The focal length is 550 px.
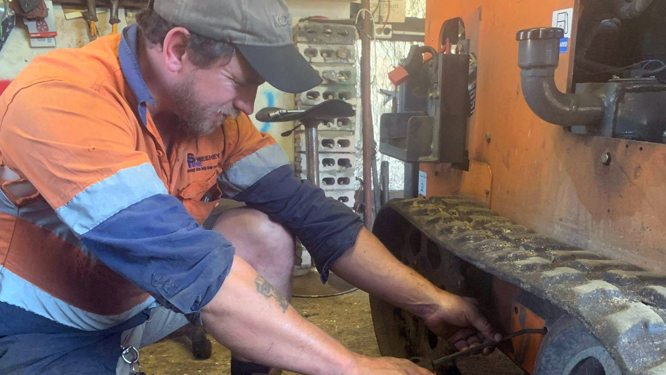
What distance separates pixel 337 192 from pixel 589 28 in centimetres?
273

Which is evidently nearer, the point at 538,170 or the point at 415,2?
the point at 538,170

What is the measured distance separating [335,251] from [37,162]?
0.81m

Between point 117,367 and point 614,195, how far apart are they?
1195 mm

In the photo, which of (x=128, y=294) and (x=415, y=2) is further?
(x=415, y=2)

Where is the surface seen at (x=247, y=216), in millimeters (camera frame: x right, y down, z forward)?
(-245, 82, 1592)

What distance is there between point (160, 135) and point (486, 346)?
0.99 meters

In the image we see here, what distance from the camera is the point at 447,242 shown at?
1.32 m

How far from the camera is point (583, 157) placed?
1.17m

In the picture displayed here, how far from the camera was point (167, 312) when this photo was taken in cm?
157

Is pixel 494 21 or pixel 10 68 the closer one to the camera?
pixel 494 21

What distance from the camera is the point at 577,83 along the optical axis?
4.18ft

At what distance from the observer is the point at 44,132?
103cm

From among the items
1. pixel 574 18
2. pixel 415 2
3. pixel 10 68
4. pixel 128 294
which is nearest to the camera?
pixel 574 18

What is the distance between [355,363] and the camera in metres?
1.10

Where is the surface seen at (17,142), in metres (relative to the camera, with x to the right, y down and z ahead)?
(-0.60, -0.09, 1.06)

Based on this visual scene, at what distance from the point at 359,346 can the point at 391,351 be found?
37 cm

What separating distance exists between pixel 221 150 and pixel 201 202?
17cm

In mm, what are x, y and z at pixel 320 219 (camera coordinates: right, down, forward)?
(-35, 93, 1590)

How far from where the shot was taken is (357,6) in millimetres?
4260

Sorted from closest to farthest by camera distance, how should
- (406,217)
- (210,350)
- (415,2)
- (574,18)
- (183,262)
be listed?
(183,262) < (574,18) < (406,217) < (210,350) < (415,2)

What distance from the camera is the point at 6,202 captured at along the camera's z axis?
1221mm

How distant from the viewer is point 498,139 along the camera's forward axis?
5.02 feet
